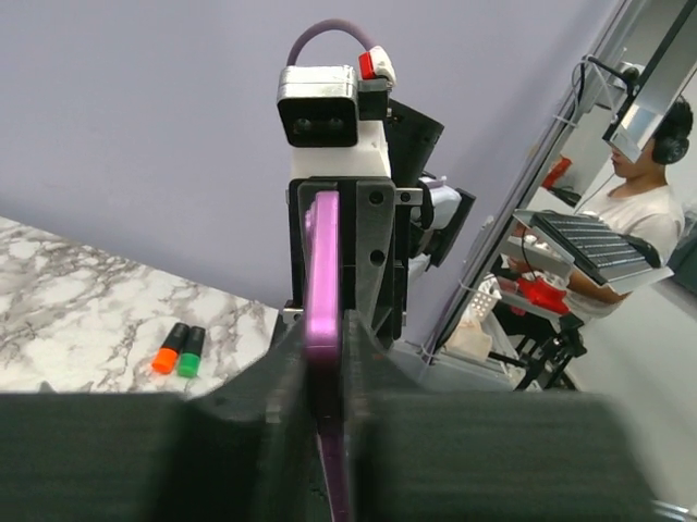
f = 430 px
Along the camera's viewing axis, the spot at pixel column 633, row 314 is 232 centimeters out.
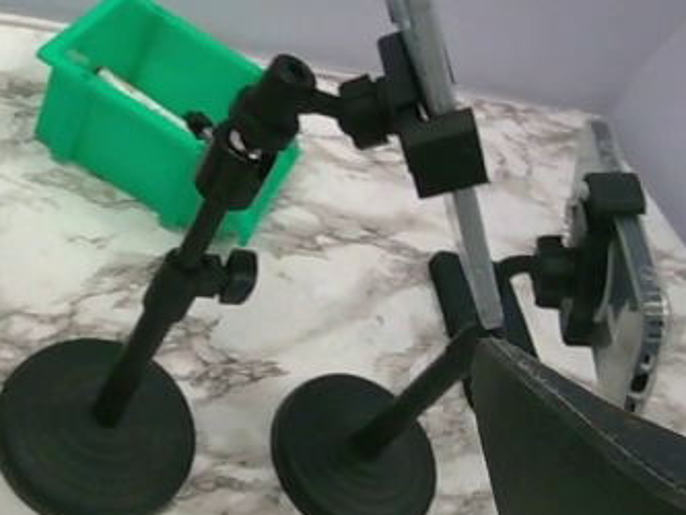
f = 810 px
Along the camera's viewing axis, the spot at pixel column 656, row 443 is 10 centimeters out.
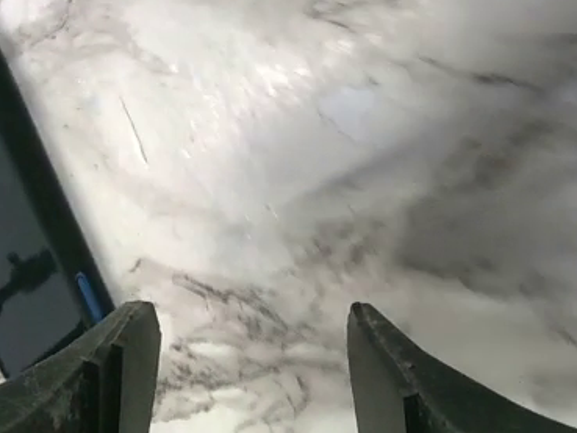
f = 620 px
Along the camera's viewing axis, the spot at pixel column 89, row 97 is 18 centimeters out.
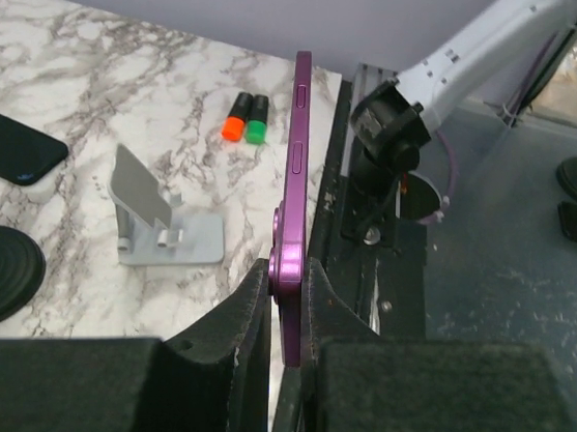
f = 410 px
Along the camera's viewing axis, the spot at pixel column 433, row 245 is 52 centimeters out.
